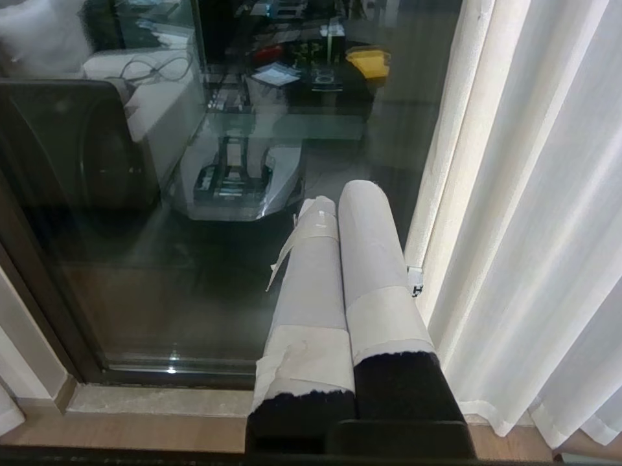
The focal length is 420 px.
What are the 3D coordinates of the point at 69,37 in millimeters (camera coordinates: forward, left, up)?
(615, 365, 295)

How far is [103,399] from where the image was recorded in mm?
1177

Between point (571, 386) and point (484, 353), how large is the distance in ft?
0.922

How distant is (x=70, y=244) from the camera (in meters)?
0.894

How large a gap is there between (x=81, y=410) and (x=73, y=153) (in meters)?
0.802

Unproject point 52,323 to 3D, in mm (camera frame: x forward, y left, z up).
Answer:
(1023, 653, -229)

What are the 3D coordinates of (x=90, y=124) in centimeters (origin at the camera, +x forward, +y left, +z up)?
(71.1, 38.4, 18.9)

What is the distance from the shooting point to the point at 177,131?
0.717 metres

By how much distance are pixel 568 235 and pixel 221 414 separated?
96.5 cm

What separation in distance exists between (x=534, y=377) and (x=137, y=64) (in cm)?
103.3

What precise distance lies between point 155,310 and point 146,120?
52.9 centimetres

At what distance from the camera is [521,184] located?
58.2 centimetres

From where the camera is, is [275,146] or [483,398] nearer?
[275,146]

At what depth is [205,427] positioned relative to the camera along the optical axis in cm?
112.4

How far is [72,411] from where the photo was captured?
3.782ft

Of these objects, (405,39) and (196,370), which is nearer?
(405,39)

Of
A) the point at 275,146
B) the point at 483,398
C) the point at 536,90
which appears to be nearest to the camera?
the point at 536,90

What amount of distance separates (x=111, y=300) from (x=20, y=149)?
0.424 meters

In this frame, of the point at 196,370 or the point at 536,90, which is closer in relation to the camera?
the point at 536,90

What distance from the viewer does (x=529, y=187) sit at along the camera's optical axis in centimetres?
64.8

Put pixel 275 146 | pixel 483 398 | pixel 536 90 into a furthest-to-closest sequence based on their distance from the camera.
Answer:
pixel 483 398
pixel 275 146
pixel 536 90

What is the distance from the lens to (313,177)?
770 mm

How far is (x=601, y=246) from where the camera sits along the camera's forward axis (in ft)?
2.307
